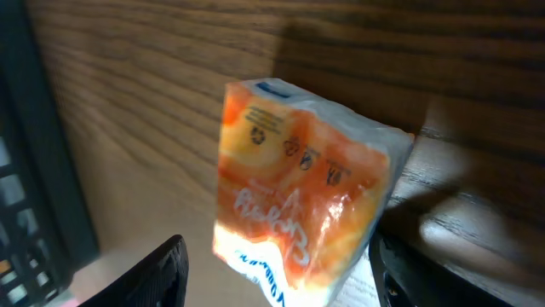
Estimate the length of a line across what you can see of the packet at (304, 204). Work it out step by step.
Actual size ~ 4.9 cm
Opposite edges: (218, 168), (371, 232)
Size in the image = sqrt((371 - 218)**2 + (232 - 168)**2) = 166 px
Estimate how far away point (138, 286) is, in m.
0.063
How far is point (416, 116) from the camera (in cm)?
7.8
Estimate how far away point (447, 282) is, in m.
0.058
